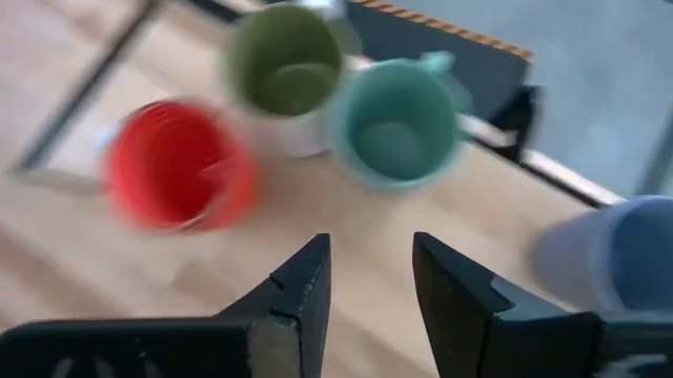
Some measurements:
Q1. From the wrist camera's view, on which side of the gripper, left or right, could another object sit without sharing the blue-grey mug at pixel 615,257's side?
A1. left

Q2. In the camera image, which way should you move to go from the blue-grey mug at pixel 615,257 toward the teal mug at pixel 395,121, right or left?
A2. left

